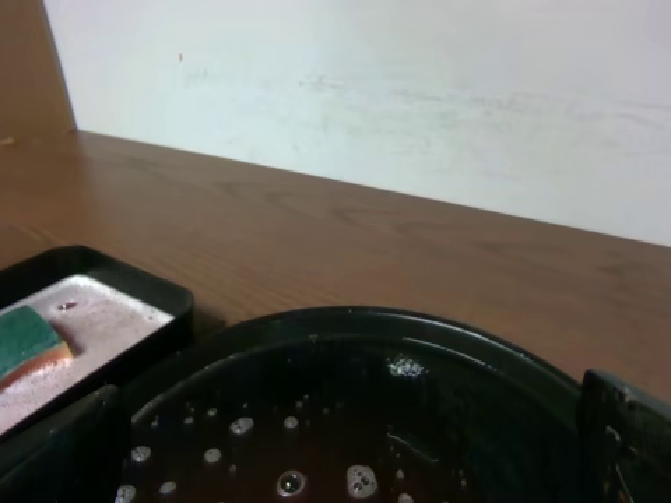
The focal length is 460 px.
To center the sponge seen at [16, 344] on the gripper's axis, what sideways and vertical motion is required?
Left 239 millimetres; down 129 millimetres
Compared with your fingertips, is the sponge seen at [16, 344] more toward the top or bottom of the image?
Top
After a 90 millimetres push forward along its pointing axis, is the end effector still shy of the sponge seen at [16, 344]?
Yes
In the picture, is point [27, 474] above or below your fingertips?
Below
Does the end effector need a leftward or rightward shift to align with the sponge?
Left
